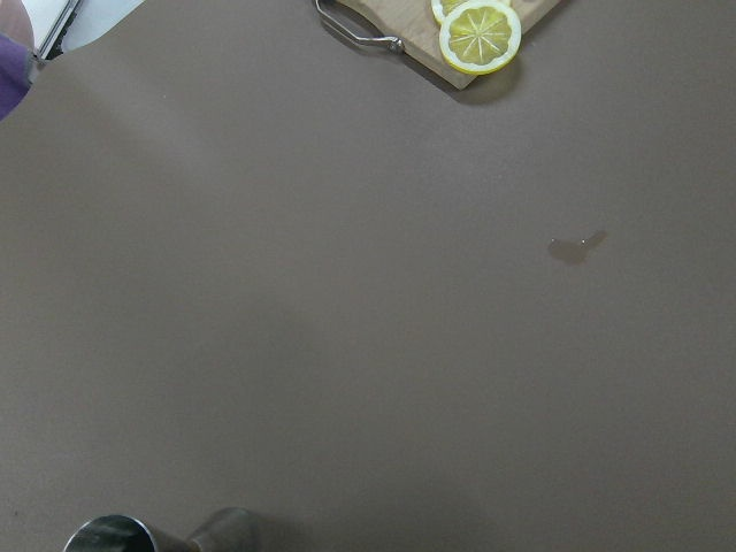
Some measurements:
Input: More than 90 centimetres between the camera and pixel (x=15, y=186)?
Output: No.
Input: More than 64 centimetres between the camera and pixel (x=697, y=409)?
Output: No.
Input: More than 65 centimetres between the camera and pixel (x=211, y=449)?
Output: No.
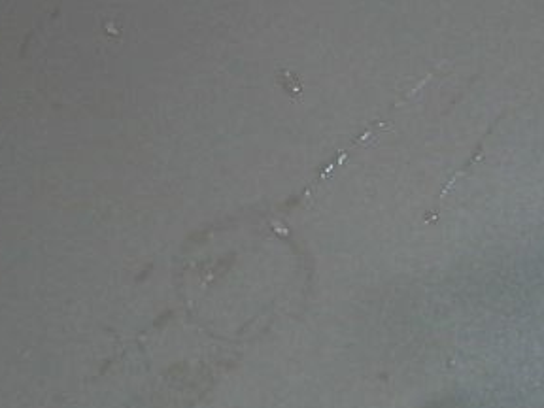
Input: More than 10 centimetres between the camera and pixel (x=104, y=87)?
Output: Yes.
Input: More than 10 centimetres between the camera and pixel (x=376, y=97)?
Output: Yes.
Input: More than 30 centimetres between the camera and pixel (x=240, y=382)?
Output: No.
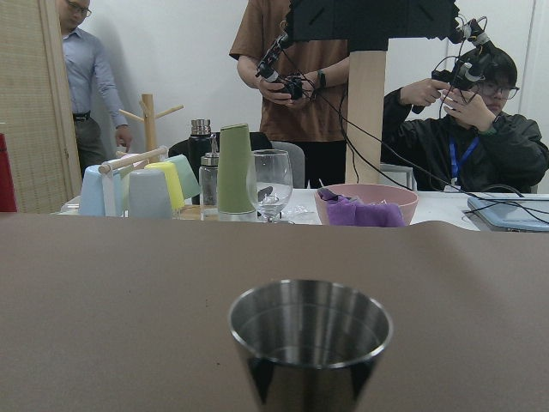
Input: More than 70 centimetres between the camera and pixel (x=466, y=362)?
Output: No.
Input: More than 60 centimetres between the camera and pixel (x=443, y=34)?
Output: Yes.
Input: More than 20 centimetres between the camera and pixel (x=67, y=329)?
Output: Yes.
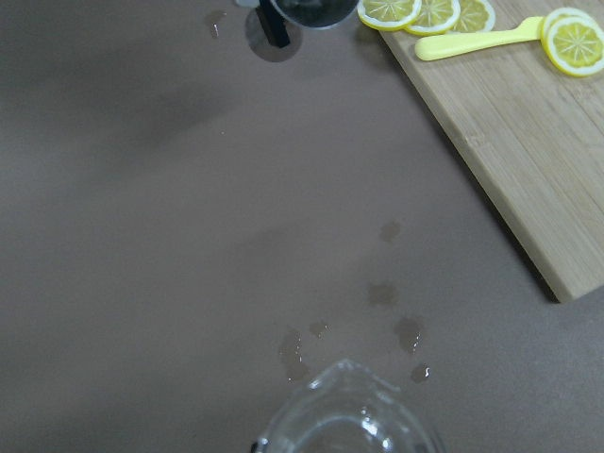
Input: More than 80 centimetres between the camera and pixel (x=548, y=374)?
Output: No.
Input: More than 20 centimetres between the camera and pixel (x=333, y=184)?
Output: Yes.
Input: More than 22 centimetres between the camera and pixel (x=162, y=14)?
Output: Yes.
